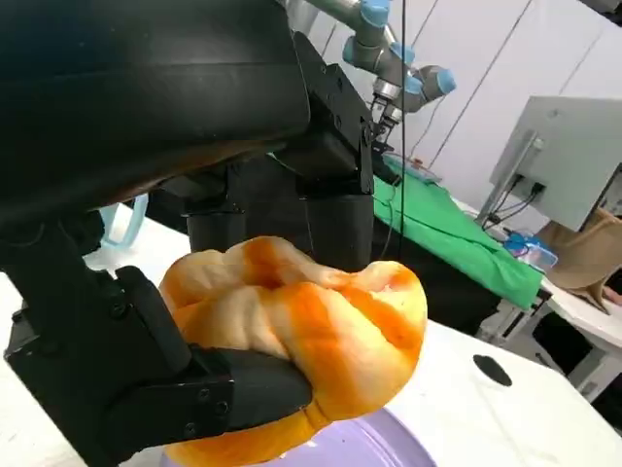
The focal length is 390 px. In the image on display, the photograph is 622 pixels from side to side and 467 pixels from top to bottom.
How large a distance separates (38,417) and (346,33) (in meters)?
1.926

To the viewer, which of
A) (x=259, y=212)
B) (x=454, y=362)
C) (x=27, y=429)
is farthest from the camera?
(x=259, y=212)

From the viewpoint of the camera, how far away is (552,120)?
3.759 feet

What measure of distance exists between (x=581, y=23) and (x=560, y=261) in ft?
4.176

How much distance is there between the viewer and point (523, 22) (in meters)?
1.678

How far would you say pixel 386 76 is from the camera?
40.50 inches

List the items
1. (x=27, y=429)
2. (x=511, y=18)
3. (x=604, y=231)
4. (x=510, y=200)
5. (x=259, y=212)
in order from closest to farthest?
(x=27, y=429) → (x=259, y=212) → (x=604, y=231) → (x=510, y=200) → (x=511, y=18)

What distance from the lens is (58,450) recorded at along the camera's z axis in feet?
0.674

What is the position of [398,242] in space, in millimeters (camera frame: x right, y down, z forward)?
(156, 15, 725)

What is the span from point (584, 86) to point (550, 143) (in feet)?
2.895

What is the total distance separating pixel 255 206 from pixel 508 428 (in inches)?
20.02

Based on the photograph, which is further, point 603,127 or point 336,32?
point 336,32

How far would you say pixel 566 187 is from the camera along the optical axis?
3.374 feet

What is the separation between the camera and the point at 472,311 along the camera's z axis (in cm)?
77.5

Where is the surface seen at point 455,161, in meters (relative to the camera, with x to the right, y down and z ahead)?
(0.692, -0.363, 1.900)

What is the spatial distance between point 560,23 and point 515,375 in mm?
1764

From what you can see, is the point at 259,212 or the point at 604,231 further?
the point at 604,231

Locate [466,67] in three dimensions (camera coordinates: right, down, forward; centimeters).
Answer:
(70.0, -77.9, 176.3)

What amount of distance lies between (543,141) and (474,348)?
87.5 centimetres

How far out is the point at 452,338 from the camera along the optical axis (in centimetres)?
57.4

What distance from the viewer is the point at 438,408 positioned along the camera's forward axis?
401mm

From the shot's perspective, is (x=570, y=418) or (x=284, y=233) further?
(x=284, y=233)

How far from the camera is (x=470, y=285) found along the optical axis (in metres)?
0.754
